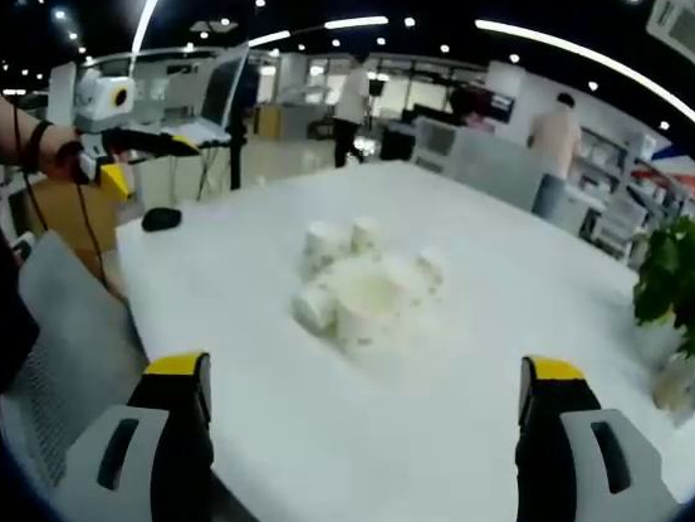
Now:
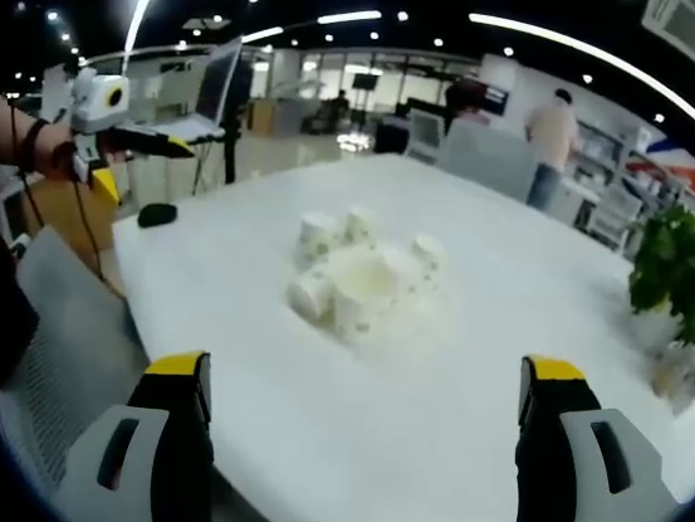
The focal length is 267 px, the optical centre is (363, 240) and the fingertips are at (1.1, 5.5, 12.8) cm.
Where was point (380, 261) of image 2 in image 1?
[384, 273]
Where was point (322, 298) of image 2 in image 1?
[325, 311]
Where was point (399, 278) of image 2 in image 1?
[403, 291]
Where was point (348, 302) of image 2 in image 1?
[352, 315]
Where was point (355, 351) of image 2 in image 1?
[357, 363]
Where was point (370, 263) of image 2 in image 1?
[374, 276]
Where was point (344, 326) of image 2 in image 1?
[348, 339]
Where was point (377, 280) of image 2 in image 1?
[382, 293]
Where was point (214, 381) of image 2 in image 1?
[214, 383]
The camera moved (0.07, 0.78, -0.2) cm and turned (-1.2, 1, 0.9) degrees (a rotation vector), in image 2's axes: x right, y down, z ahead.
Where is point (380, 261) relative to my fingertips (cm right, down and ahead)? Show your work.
Match in image 1: (384, 273)
Lens distortion: small
Corrected for the turn = (384, 273) rotated by (1.2, -1, -0.9) degrees = (380, 267)
Shift in y = 267 - 261 = 6 px, too small to triangulate
Depth by eye ~ 31.1 cm
Right of the camera = (x - centre x) * depth / focal length = (380 - 363) * 31.1 / 267 = 2.0 cm
Down from the camera = (y - centre y) * depth / focal length = (261 - 240) * 31.1 / 267 = 2.4 cm
From the fingertips = (right, down, depth) - fingertips = (2.0, 2.4, 31.1) - (1.1, 5.5, 12.8) = (0.9, -3.1, 18.3) cm
Would the fingertips close on that exact spot? no
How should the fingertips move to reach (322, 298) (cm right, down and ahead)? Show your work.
Match in image 1: (325, 311)
Lens distortion: small
Corrected for the turn = (325, 311) rotated by (1.2, -1, -0.9) degrees = (322, 306)
Shift in y = 306 - 298 = 8 px, too small to triangulate
Depth by eye ~ 29.7 cm
Right of the camera ~ -4.7 cm
Down from the camera ~ 6.7 cm
From the fingertips = (right, down, depth) - fingertips = (-4.7, 6.7, 29.7) - (1.1, 5.5, 12.8) = (-5.8, 1.2, 16.9) cm
Would the fingertips close on that exact spot? no
